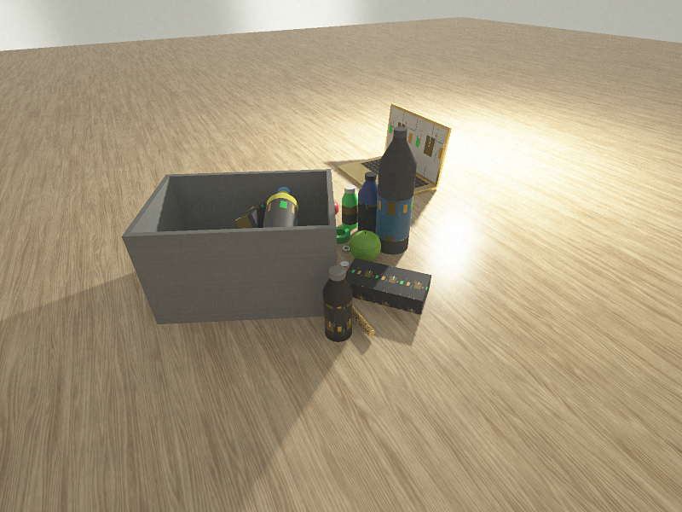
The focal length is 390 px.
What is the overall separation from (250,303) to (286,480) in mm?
345

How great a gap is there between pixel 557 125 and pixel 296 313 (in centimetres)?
166.0

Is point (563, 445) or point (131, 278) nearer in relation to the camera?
point (563, 445)

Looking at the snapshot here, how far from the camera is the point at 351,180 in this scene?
4.505 ft

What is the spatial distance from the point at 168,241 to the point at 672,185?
5.119 feet

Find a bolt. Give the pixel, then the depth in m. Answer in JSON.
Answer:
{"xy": [362, 322], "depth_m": 0.797}

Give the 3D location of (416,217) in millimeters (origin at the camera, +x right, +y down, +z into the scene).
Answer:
(224, -115, 1166)

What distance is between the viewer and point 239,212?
95.8 cm

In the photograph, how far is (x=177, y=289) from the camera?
771 millimetres

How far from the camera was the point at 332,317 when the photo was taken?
74.1 cm

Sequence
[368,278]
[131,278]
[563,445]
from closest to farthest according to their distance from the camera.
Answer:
[563,445], [368,278], [131,278]

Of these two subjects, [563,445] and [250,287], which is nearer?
[563,445]

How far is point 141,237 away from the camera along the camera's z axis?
697 millimetres

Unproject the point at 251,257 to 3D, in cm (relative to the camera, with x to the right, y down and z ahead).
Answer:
(-16.9, 0.2, 73.6)

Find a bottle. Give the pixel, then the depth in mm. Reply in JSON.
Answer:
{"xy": [395, 194], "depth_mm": 913}

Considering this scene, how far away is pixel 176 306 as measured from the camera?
797 mm

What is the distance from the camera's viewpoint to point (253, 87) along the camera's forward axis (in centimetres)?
247.7

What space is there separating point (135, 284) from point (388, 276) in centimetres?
59.3

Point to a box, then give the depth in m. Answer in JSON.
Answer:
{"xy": [389, 285], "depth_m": 0.855}

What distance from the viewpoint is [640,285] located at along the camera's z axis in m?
0.907
